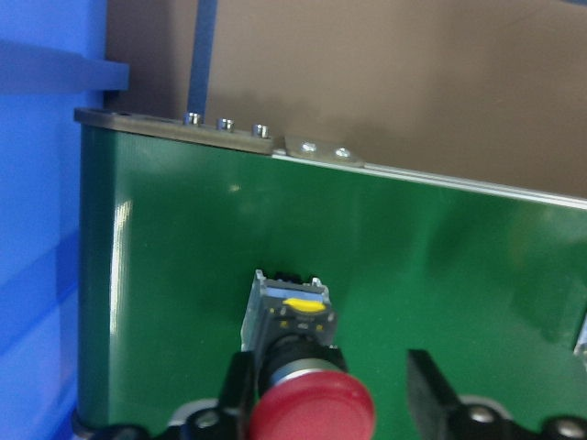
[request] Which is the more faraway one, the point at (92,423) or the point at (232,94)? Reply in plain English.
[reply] Checking the point at (92,423) against the point at (232,94), the farther from the camera turns out to be the point at (232,94).
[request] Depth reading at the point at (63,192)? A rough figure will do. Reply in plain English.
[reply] The point at (63,192) appears at a camera distance of 188 mm.
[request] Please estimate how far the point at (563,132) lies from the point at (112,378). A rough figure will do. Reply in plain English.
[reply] Measured in 3D, the distance from the point at (563,132) to the point at (112,378) is 313 mm.
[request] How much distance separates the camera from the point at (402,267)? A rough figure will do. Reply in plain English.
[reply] The z-distance from the camera to the point at (402,267) is 209 mm.
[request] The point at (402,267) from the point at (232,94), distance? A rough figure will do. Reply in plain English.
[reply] The direct distance between the point at (402,267) and the point at (232,94) works out to 149 mm.
